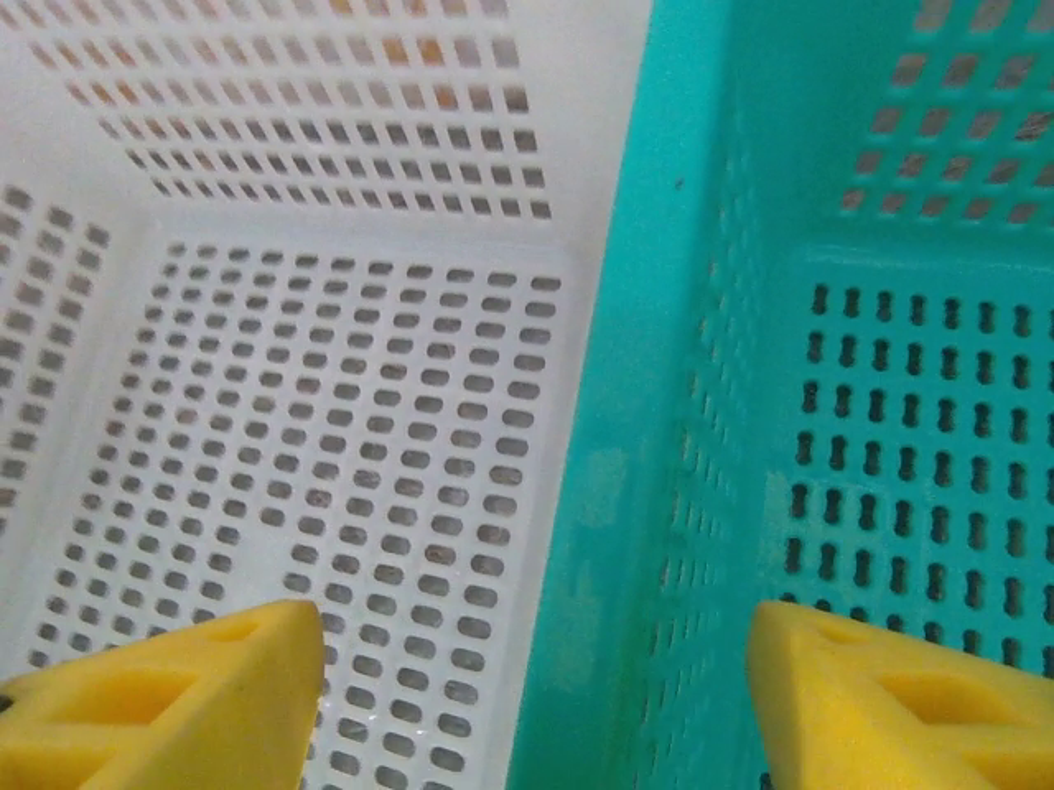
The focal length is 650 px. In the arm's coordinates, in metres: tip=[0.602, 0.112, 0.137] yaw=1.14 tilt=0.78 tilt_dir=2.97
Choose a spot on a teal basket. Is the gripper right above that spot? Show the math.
Teal basket: at (814, 427)
Spot straight below the gripper: (536, 631)
Gap right in the image: about 0.060 m
Gap up in the image: about 0.052 m
Image right, in the arm's axes = (cos(yaw), sin(yaw)) = (cos(1.14), sin(1.14)) = (0.418, 0.909)
Image up, in the arm's axes = (-sin(yaw), cos(yaw)) = (-0.909, 0.418)
Move = gap right * image right + gap up * image up = 0.060 * (0.418, 0.909) + 0.052 * (-0.909, 0.418) = (-0.022, 0.076) m
Goal = tip + move = (0.602, 0.112) + (-0.022, 0.076) = (0.580, 0.188) m
Length of the move = sqrt((-0.022)^2 + 0.076^2) = 0.079 m
Lined up (within 0.02 m)? 0.079 >= 0.02, so no
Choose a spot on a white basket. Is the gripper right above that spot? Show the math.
White basket: at (305, 226)
Spot straight below the gripper: (536, 631)
Gap right in the image: about -0.117 m
Gap up in the image: about 0.141 m
Image right, in the arm's axes = (cos(yaw), sin(yaw)) = (cos(1.14), sin(1.14)) = (0.418, 0.909)
Image up, in the arm's axes = (-sin(yaw), cos(yaw)) = (-0.909, 0.418)
Move = gap right * image right + gap up * image up = -0.117 * (0.418, 0.909) + 0.141 * (-0.909, 0.418) = (-0.177, -0.047) m
Goal = tip + move = (0.602, 0.112) + (-0.177, -0.047) = (0.425, 0.065) m
Length of the move = sqrt((-0.177)^2 + (-0.047)^2) = 0.183 m
Lined up (within 0.02 m)? 0.183 >= 0.02, so no
